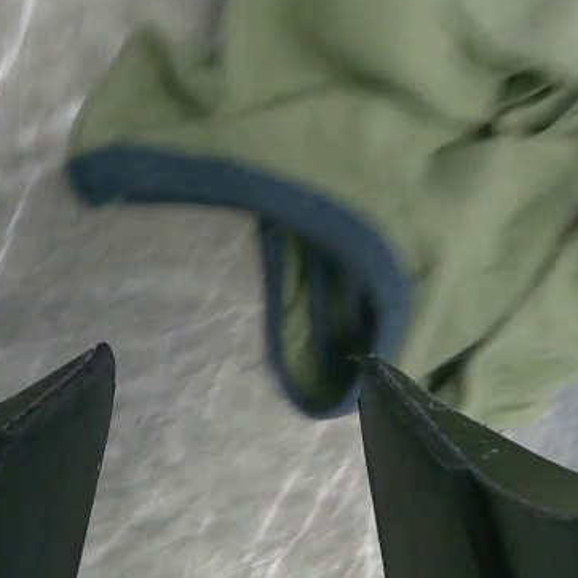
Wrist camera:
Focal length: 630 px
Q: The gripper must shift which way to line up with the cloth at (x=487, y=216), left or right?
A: Right for the cloth at (x=487, y=216).
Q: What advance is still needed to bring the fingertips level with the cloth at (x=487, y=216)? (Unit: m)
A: 0.11 m in the pointing direction.
